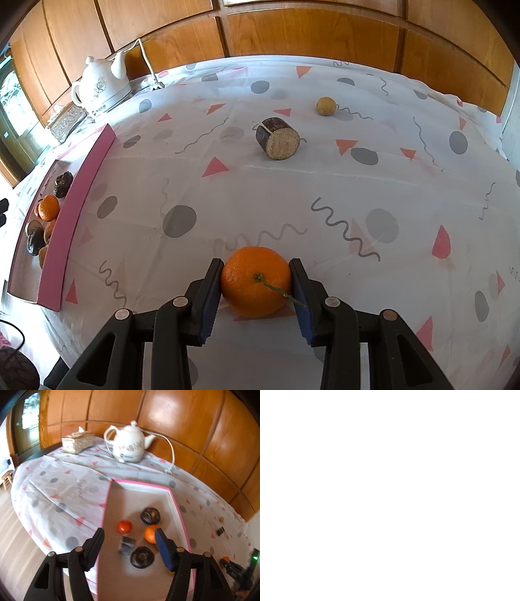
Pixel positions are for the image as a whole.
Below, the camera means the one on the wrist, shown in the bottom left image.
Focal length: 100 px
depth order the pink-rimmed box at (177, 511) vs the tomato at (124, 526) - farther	the pink-rimmed box
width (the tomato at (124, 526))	3.0 cm
